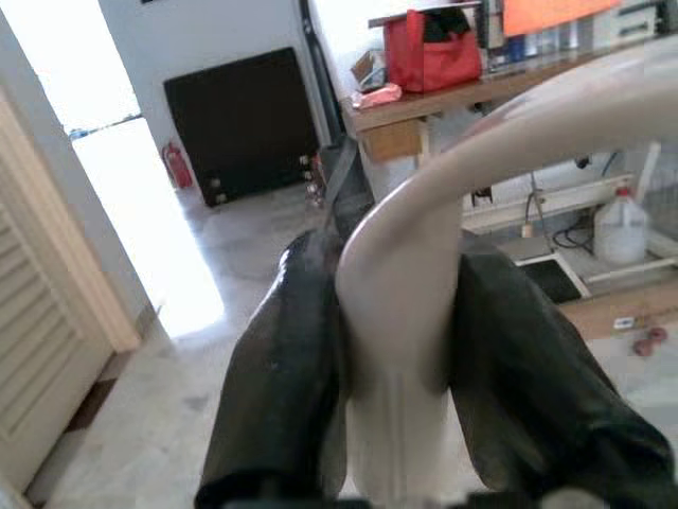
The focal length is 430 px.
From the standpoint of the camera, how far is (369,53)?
1.231 m

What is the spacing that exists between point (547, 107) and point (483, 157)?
12mm

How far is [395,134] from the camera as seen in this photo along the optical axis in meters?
0.997

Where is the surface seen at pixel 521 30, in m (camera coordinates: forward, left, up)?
(1.006, -0.428, 0.507)

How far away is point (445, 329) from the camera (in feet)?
0.233

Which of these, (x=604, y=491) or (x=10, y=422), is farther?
(x=10, y=422)

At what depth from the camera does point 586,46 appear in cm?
107.0

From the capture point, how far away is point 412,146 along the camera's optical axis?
1008 millimetres

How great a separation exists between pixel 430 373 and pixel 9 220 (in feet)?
5.215

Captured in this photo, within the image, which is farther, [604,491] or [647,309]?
[647,309]

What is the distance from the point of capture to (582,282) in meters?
1.239

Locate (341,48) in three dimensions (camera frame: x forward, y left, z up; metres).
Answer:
(1.287, -0.004, 0.595)

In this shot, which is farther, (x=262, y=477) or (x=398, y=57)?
(x=398, y=57)

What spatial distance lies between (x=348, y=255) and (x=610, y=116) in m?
0.041

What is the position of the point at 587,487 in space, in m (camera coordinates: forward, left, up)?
(0.075, -0.043, -0.043)

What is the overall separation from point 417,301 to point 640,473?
0.047 meters

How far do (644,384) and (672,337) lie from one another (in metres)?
0.196

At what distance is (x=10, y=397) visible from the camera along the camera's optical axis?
113.0 cm

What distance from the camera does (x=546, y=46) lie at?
1.124 m

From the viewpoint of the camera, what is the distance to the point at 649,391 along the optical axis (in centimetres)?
95.8
